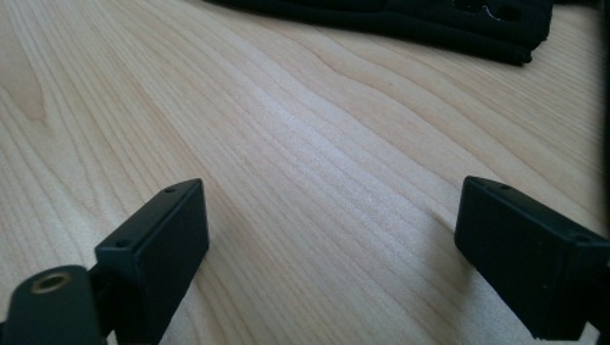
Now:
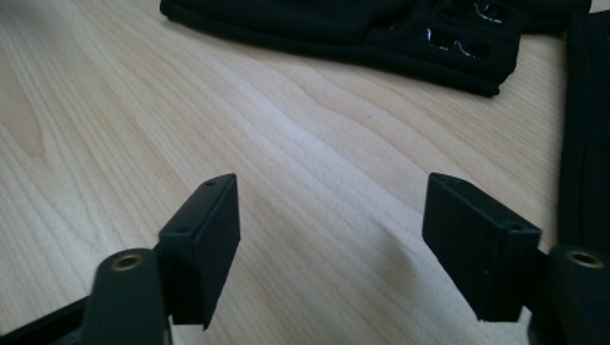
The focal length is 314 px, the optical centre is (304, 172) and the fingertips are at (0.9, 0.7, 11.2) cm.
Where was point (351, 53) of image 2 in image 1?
[370, 21]
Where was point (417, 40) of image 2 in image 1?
[441, 6]
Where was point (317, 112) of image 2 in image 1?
[333, 80]
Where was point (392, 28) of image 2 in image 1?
out of view
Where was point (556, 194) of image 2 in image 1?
[600, 165]
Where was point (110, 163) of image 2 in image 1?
[113, 128]
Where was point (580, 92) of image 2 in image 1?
out of view
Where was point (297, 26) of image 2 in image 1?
out of view
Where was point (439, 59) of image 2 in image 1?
[465, 25]
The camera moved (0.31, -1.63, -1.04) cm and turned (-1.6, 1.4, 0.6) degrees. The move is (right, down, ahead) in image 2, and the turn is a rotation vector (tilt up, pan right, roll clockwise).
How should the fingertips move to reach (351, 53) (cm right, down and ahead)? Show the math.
Match in image 1: (370, 21)
Lens distortion: small
Corrected for the turn = (370, 21) rotated by (1.6, -1.4, -0.6) degrees = (361, 10)
Disparity in y = 10 − 53 = -43 px
Pixels from centre = 10 − 172 = -162 px
Depth = (focal length × move down − pixels from centre × move ahead) / disparity = (314 × (-1.63) − (-162) × (-1.04)) / (-43) = (-511.82 − 168.48) / (-43) = -680.3 / (-43) = 15.8 cm
Right of the camera = (x − centre x) × depth / focal length = (351 − 304) × 15.8 / 314 = 2.4 cm
Down from the camera = (y − centre y) × depth / focal length = (53 − 172) × 15.8 / 314 = -6.0 cm
Offset = (right, down, depth) − fingertips = (2.4, -6.0, 15.8) − (0.9, 0.7, 11.2) = (1.5, -6.7, 4.6) cm
Between the fingers? no
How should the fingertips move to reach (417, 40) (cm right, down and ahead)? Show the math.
Match in image 1: (441, 6)
Lens distortion: small
Corrected for the turn = (441, 6) rotated by (1.6, -1.4, -0.6) degrees = (432, -5)
Disparity in y = -5 − 40 = -45 px
Pixels from centre = -5 − 172 = -177 px
Depth = (focal length × move down − pixels from centre × move ahead) / disparity = (314 × (-1.63) − (-177) × (-1.04)) / (-45) = (-511.82 − 184.08) / (-45) = -695.9 / (-45) = 15.5 cm
Right of the camera = (x − centre x) × depth / focal length = (417 − 304) × 15.5 / 314 = 5.6 cm
Down from the camera = (y − centre y) × depth / focal length = (40 − 172) × 15.5 / 314 = -6.5 cm
Offset = (right, down, depth) − fingertips = (5.6, -6.5, 15.5) − (0.9, 0.7, 11.2) = (4.7, -7.2, 4.3) cm
Between the fingers? no
